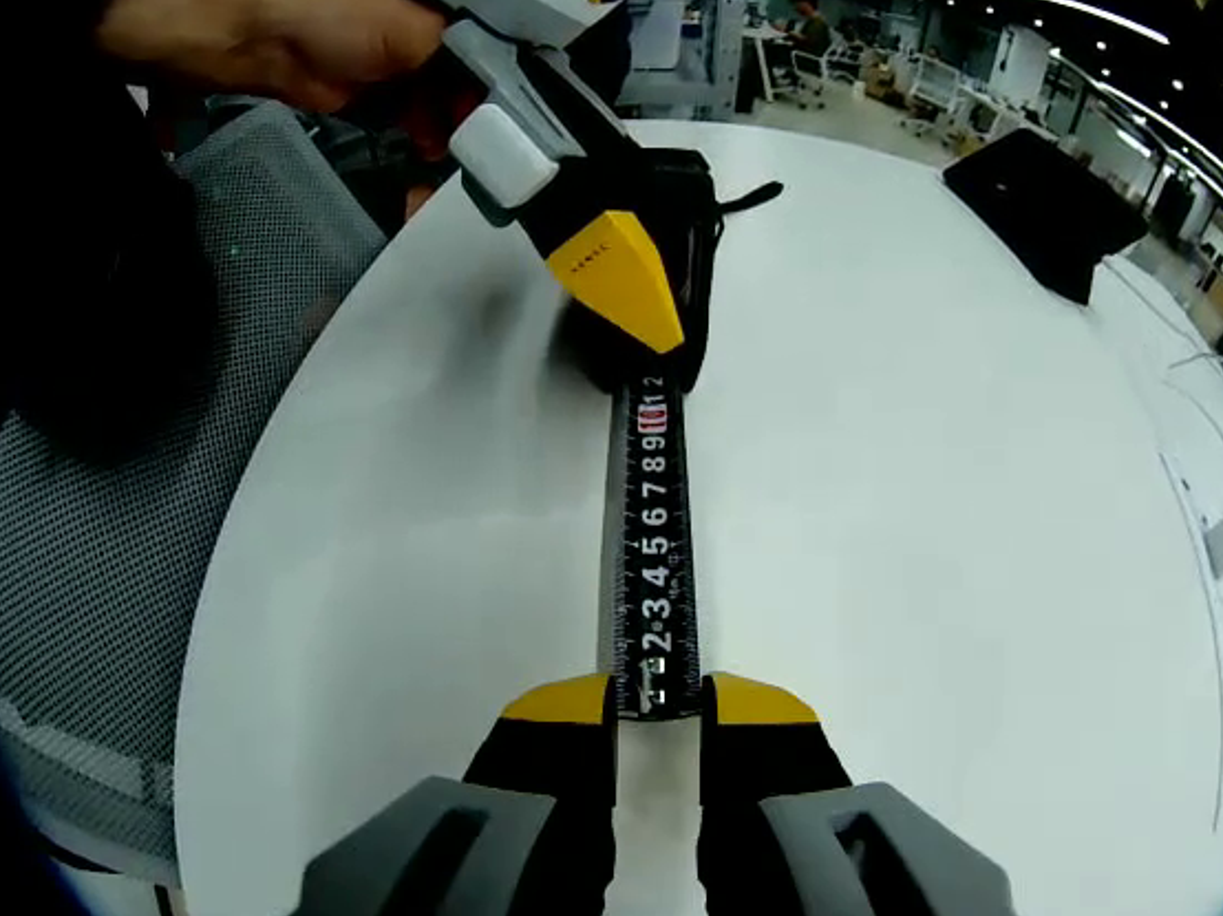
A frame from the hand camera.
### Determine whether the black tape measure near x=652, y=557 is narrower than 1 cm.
No.

